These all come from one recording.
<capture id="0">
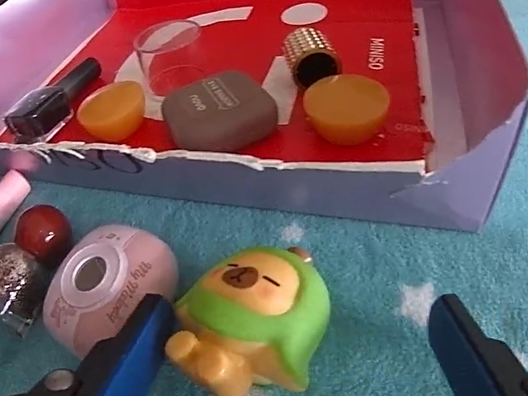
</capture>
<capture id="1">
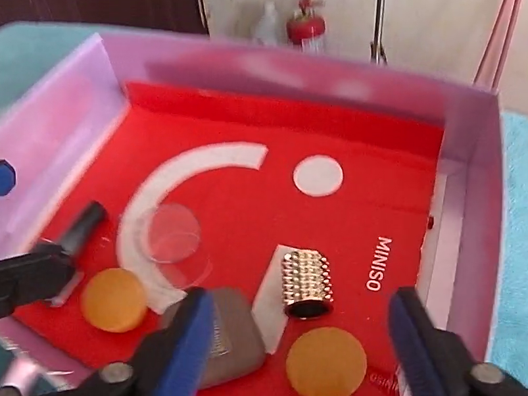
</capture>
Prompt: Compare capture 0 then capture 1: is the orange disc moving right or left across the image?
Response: left

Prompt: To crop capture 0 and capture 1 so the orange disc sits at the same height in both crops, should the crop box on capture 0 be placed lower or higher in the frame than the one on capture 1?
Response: higher

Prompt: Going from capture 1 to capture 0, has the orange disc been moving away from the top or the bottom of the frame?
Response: the bottom

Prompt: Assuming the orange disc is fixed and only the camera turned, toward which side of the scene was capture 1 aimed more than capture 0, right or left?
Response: right

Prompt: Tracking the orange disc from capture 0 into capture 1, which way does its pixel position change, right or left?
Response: left

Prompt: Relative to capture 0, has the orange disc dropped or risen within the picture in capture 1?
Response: dropped

